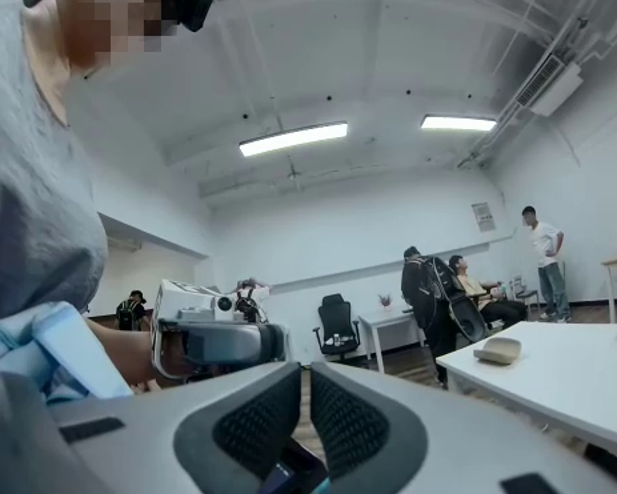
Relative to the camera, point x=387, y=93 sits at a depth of two hundred sixteen centimetres.
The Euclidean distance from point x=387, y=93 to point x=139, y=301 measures four hundred thirty-seven centimetres.
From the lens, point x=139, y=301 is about two hundred thirty-one centimetres away.
